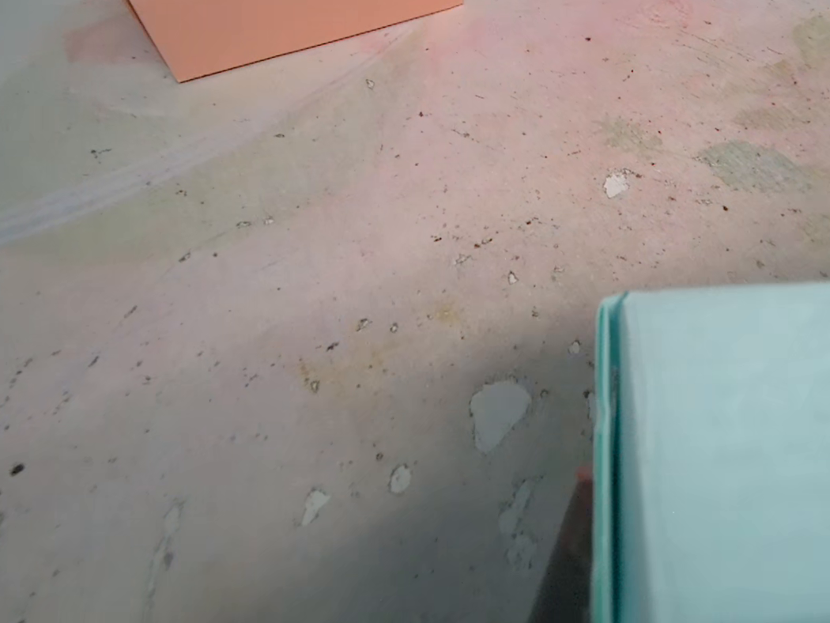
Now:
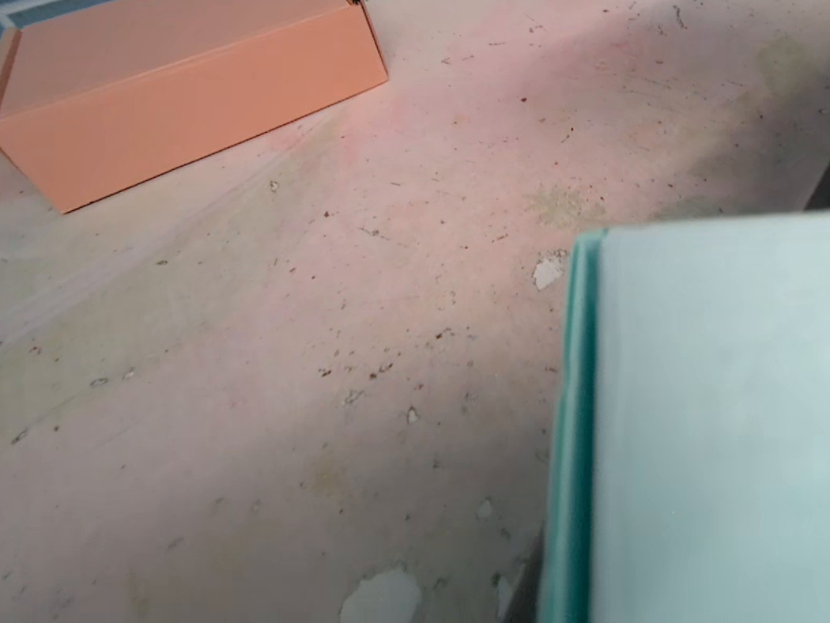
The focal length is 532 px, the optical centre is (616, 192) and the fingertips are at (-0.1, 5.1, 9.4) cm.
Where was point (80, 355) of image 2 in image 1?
[222, 201]
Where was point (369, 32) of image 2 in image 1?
out of view
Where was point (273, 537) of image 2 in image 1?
[410, 349]
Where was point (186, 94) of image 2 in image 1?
out of view
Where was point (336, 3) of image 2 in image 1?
out of view
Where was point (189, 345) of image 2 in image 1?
[317, 204]
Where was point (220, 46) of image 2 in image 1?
out of view
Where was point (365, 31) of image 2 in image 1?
out of view
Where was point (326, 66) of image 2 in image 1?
out of view
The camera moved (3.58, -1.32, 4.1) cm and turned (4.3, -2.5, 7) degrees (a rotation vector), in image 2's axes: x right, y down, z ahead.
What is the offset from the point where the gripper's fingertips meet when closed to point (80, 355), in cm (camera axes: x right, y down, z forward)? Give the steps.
Same point in image 1: (222, 201)
Lens distortion: small
Without the rotation = (222, 201) rotated by (-4.3, 2.5, -7) degrees = (260, 286)
Shift in x = 260 - 80 = 180 px
Pixels from centre = 260 - 616 = -356 px
Depth = (focal length * move right - pixels from centre * move ahead) / shift = (532 * 3.58 - (-356) * 4.1) / 180 = (1904.56 - (-1459.6)) / 180 = 3364.16 / 180 = 18.7 cm
Right of the camera: about -18.9 cm
Down from the camera: about 5.2 cm
From the fingertips = (right, down, depth) - fingertips = (-18.9, 5.2, 18.7) - (-0.1, 5.1, 9.4) = (-18.8, 0.1, 9.3) cm
Would the fingertips close on that exact spot? no
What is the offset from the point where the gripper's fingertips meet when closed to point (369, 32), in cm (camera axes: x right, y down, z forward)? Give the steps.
Same point in image 1: out of view, so can't triangulate
Depth by eye: about 27.7 cm
Right of the camera: about -12.8 cm
Down from the camera: about -7.9 cm
From the fingertips = (right, down, depth) - fingertips = (-12.8, -7.9, 27.7) - (-0.1, 5.1, 9.4) = (-12.7, -13.0, 18.3) cm
Would the fingertips close on that exact spot? no
